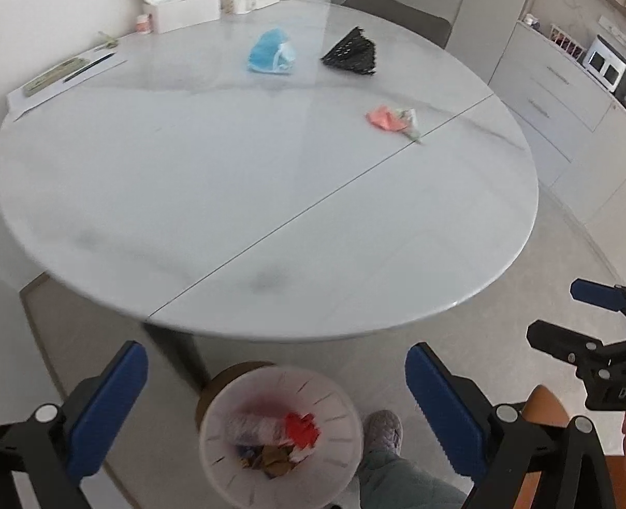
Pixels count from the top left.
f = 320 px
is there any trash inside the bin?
yes, there's some in it

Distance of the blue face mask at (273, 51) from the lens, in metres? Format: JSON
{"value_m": 0.497}

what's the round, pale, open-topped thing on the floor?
it's a waste bin.

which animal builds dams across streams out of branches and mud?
beavers are the ones that build dams like that.

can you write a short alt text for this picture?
a gripper's view of a white marbled table with a few crumpled items on it and a waste bin below.

